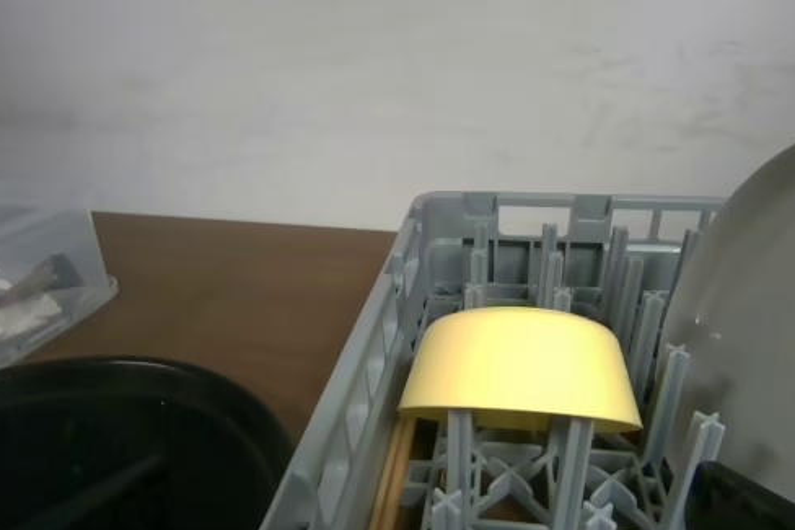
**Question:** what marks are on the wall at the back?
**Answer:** faint smudges and scuffs

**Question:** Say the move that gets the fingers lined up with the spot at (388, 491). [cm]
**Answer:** Left by 2.3 cm / down by 14.3 cm

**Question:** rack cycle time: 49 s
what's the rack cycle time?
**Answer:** 49 seconds

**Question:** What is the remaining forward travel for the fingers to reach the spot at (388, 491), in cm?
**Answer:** ~14.1 cm

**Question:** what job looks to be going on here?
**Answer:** Dishes are being loaded into or unloaded from a dish rack.

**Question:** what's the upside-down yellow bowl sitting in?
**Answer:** a grey plastic dish rack

